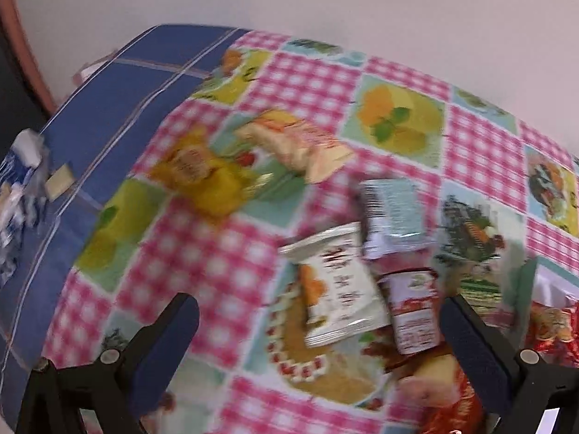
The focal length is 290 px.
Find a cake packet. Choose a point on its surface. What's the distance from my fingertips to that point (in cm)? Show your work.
Where the fingertips would meet: pixel (316, 288), depth ≈ 13.1 cm
Cake packet: pixel (342, 298), depth ≈ 20.7 cm
Forward = object depth − fingertip depth = 20.7 − 13.1 = 7.6 cm
Right of the fingertips ≈ 1.9 cm
Down from the fingertips ≈ 2.9 cm
Distance = √(forward² + right² + down²) = √(7.6² + 1.9² + 2.9²) = 8.4 cm
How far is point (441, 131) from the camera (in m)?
0.314
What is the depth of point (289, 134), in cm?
24.4
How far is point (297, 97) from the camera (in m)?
0.324
